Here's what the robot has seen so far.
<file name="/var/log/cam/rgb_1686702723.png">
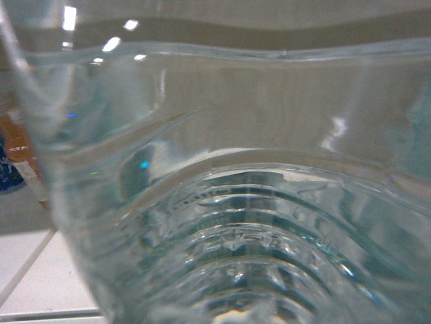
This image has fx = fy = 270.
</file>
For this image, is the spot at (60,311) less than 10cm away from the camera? No
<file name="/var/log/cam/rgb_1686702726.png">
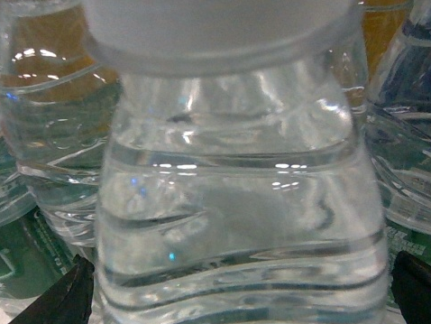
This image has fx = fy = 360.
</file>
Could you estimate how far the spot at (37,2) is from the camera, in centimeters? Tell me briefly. Its depth is about 10.8cm.
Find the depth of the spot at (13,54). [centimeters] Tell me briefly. Around 11.9cm.
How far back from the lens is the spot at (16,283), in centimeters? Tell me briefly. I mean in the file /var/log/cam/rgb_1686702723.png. It's 36.0cm away.
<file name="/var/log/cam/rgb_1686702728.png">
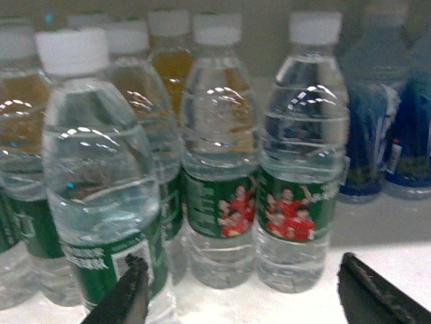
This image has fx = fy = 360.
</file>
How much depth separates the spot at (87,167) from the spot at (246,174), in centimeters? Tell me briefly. The spot at (246,174) sits 9.2cm further back.
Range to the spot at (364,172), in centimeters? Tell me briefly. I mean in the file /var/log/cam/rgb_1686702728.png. The depth is 41.7cm.
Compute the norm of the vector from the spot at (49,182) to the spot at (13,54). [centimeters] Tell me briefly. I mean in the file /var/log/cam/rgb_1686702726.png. Looks like 4.5cm.
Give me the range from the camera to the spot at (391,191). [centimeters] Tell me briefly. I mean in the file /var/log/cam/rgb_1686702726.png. I'd say 13.0cm.
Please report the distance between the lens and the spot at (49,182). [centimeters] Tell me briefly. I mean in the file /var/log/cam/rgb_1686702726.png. Somewhere near 12.9cm.
